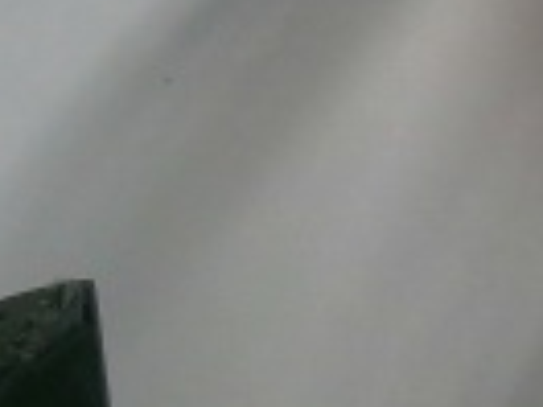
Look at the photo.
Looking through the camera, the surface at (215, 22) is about 212 millimetres away.
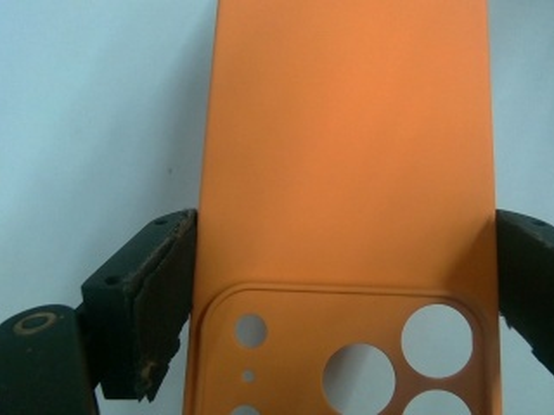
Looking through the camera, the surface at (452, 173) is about 82 millimetres away.
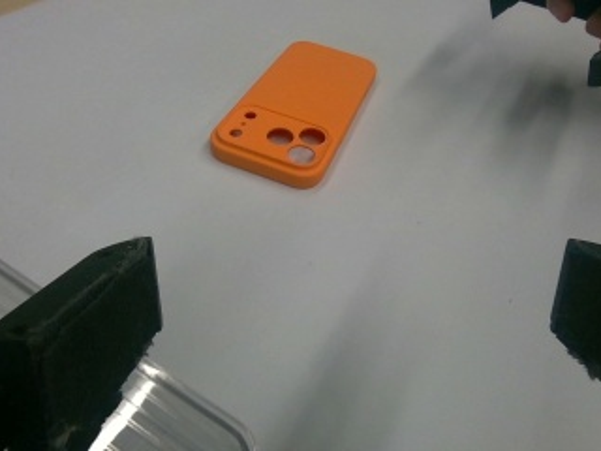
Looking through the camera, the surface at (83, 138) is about 257 millimetres away.
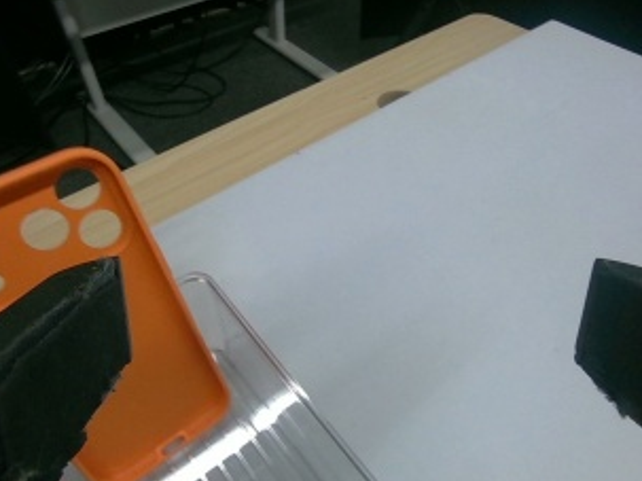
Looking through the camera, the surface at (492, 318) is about 293 millimetres away.
